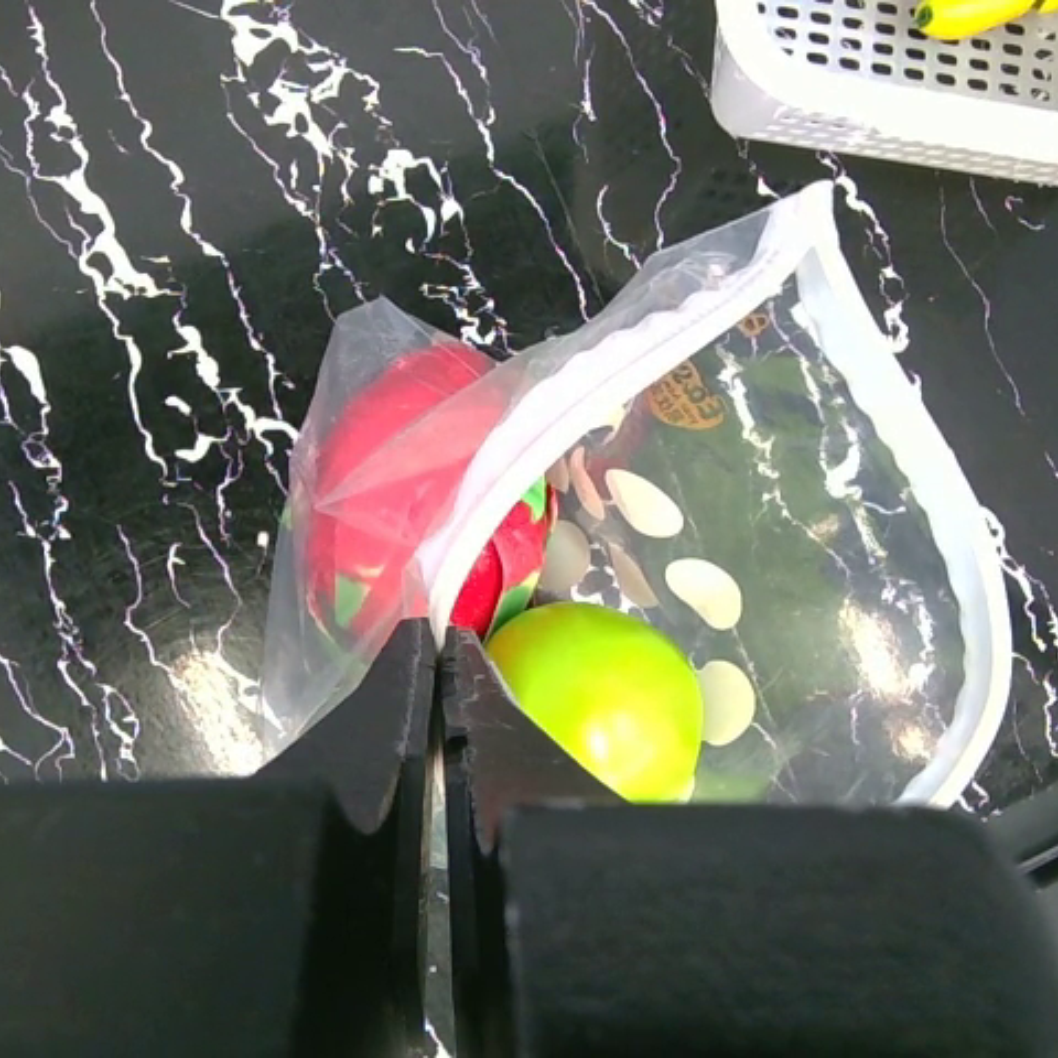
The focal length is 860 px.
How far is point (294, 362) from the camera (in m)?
0.37
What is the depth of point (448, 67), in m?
0.38
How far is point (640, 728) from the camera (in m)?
0.27
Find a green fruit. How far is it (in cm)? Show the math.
Position in the image: (594, 673)
Opposite edges: (527, 612), (695, 766)
Size in pixels = √((695 − 527)² + (766 − 612)²) = 228 px
True size ≈ 7.4 cm
Depth = focal length × true size ÷ size in pixels = 860 × 7.4 ÷ 228 = 27.9 cm
